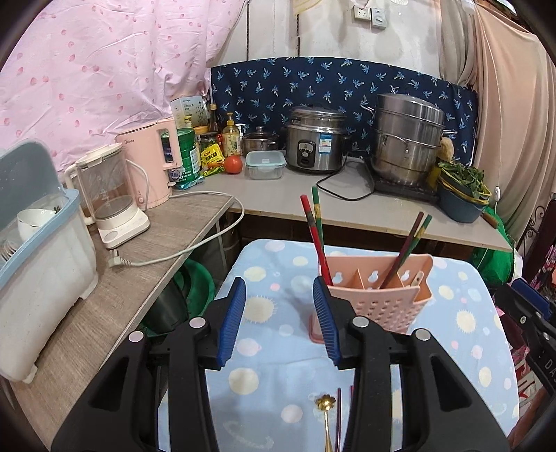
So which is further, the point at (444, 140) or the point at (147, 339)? point at (444, 140)
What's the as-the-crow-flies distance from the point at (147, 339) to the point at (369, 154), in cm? 117.8
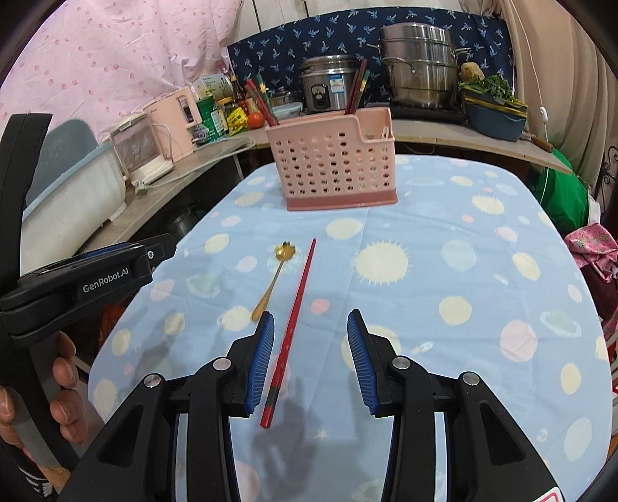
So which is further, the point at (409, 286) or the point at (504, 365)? point at (409, 286)
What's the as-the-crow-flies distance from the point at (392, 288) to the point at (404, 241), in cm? 7.7
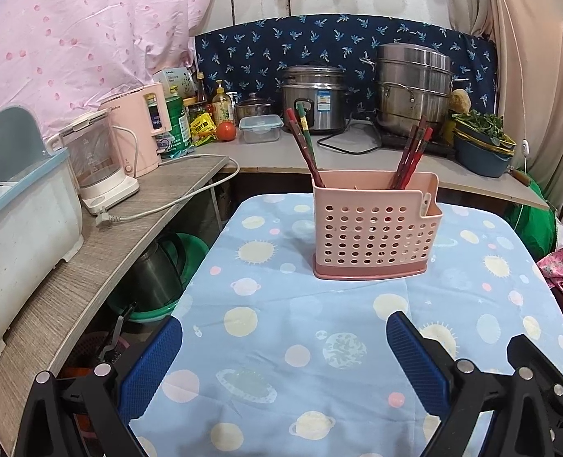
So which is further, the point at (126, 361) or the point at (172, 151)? point at (172, 151)
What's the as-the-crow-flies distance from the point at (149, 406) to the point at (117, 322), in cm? 31.1
